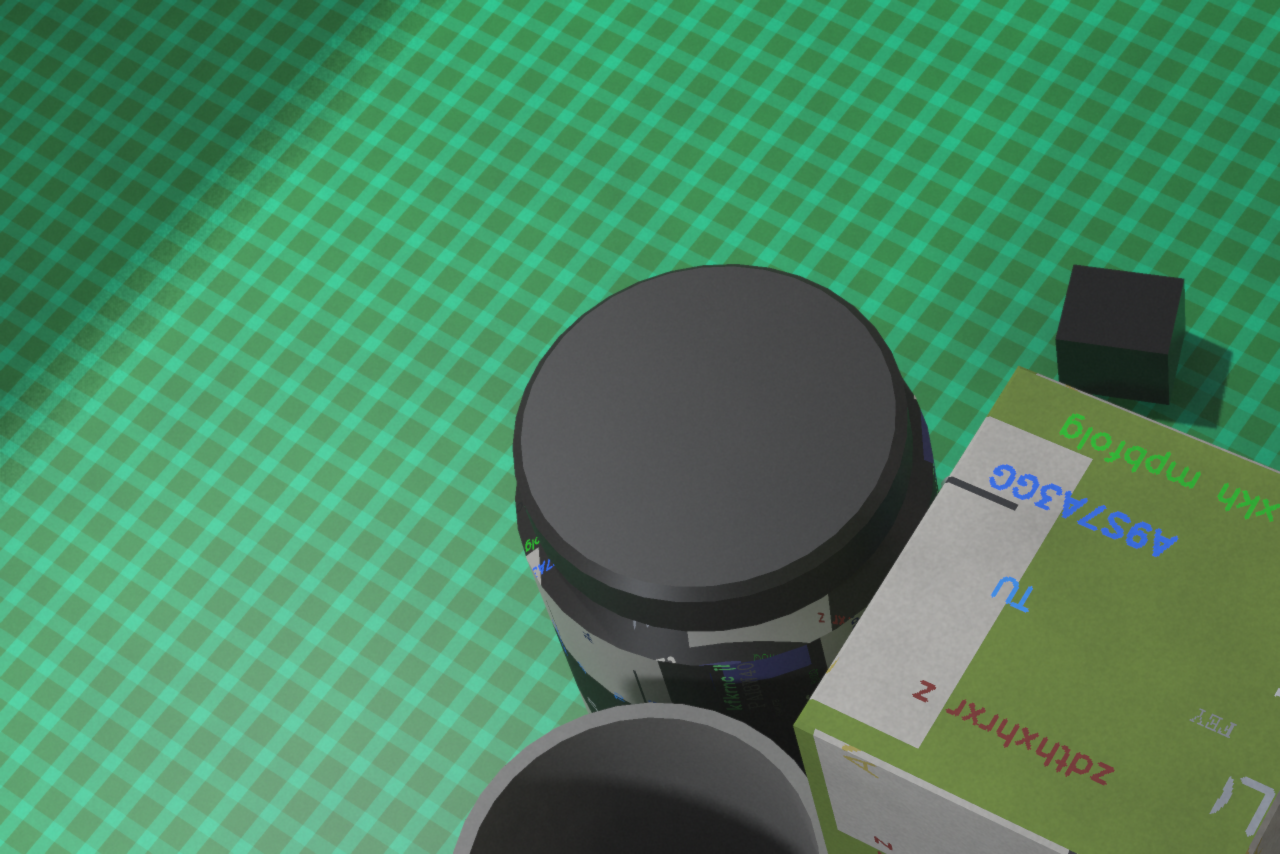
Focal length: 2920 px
The z-distance from the camera to the jar at pixel column 716, row 489 is 53 cm.
The camera sees the surface at column 384, row 389 at a depth of 71 cm.
The distance from the camera to the surface at column 681, row 343 is 54 cm.
The depth of the block at pixel column 1121, row 333 is 66 cm.
The vector from the surface at column 603, row 412 to the jar at pixel column 716, row 489 has a length of 3 cm.
When the surface at column 1078, row 706 and the surface at column 268, row 158 are compared by camera distance, the farther is the surface at column 268, row 158.
When the surface at column 1173, row 431 and the surface at column 603, row 412 are compared by distance to the camera, the closer is the surface at column 1173, row 431.
